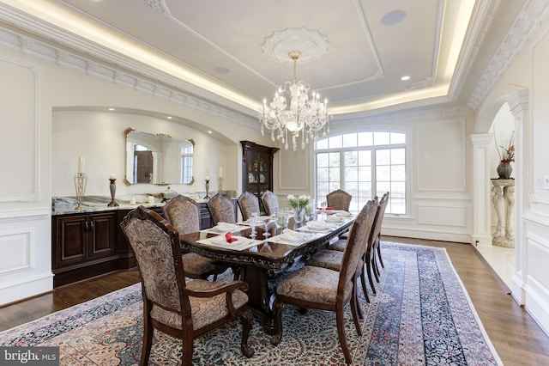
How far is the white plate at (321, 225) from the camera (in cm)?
271.6
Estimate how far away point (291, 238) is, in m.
2.221
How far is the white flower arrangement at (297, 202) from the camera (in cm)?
293.2
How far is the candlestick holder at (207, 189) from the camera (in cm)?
532.8
